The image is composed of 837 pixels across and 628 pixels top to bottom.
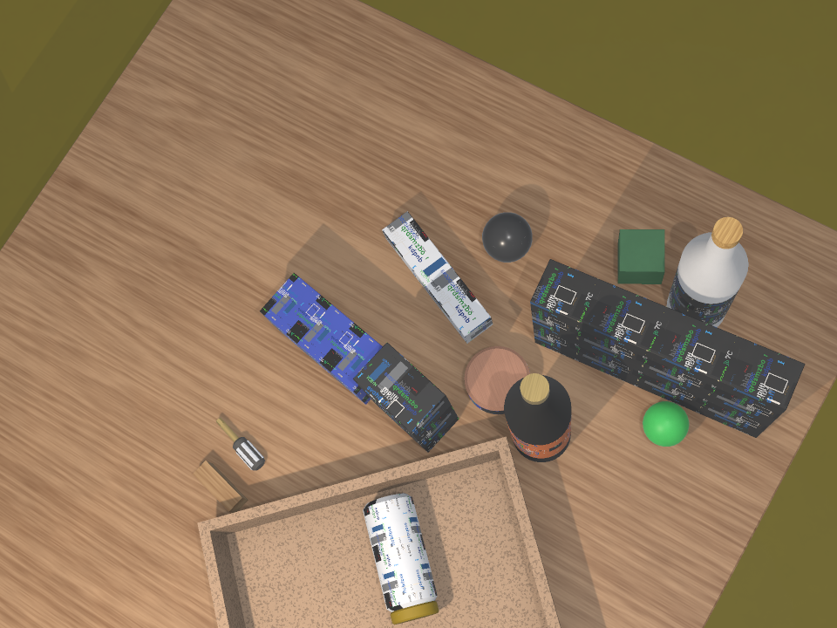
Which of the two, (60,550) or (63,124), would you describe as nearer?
(60,550)

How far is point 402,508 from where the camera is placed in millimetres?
1374

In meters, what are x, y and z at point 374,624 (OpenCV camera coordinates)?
(-0.055, 0.390, 1.399)

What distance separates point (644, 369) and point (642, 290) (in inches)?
6.78

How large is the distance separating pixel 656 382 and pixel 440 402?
0.898ft

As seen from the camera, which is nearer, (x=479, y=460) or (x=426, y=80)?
(x=479, y=460)

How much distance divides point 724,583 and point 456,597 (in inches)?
13.00

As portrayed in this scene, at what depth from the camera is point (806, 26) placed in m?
2.435

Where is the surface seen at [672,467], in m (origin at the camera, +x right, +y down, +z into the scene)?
(0.321, 0.193, 1.404)

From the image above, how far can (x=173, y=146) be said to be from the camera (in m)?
1.613

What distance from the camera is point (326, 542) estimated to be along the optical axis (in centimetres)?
143.3

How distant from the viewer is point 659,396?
1.428 metres

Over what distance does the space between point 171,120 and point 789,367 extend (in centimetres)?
93.4

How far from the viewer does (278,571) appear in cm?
143.1

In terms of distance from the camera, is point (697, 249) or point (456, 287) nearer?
point (697, 249)

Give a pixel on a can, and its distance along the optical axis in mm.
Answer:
(493, 377), 1428 mm

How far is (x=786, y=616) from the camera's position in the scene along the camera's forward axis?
2.128 metres

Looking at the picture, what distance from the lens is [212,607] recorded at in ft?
4.702
